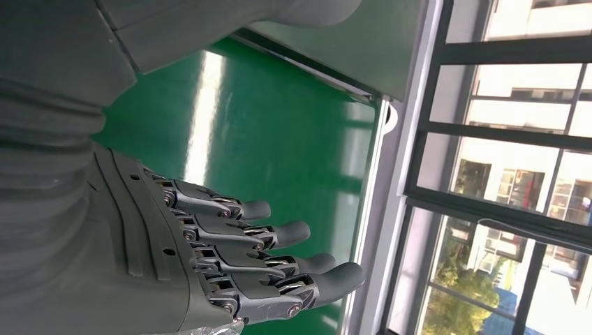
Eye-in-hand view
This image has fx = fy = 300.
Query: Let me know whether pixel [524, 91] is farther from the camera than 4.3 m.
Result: No.
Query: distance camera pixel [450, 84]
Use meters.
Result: 2.42
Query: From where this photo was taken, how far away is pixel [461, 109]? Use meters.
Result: 2.38
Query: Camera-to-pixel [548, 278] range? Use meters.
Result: 2.13
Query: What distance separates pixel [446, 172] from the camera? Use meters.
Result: 2.46
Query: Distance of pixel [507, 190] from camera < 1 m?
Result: No.
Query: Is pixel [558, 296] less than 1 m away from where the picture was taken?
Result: No.
